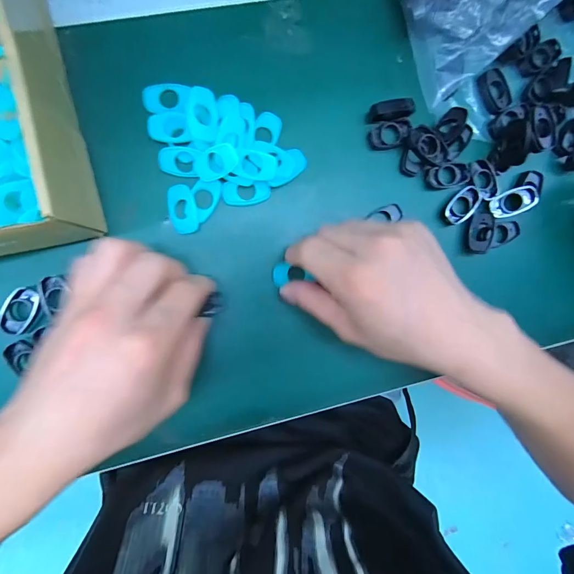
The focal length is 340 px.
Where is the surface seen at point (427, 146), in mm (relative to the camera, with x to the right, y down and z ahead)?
(105, -105, 256)

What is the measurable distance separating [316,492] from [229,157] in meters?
0.27

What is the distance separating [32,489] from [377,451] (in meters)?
0.29

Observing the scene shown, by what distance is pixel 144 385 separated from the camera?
0.549ft

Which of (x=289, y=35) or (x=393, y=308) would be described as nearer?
(x=393, y=308)

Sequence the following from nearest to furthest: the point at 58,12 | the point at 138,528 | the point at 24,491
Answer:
the point at 24,491 → the point at 58,12 → the point at 138,528

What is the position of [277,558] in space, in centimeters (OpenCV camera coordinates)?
(-0.6, 18.1, 22.7)

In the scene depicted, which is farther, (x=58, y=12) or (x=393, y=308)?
(x=58, y=12)

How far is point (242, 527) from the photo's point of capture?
10.41 inches

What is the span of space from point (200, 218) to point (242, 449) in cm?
20.8

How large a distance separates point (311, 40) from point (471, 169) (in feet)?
0.49

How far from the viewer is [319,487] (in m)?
0.29

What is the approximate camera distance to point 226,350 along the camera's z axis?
0.27 meters

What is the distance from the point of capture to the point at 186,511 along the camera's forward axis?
0.27 metres

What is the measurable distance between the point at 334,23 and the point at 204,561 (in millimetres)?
391

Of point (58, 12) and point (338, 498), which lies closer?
point (58, 12)

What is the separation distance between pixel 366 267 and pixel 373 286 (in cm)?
1.1

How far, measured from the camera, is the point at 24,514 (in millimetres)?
164

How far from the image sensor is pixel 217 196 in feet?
0.78

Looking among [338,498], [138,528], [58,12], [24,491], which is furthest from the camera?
[338,498]

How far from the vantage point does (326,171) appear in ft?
0.84

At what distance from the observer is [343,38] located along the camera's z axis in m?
0.25

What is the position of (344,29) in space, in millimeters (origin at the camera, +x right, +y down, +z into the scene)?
(42, -186, 246)
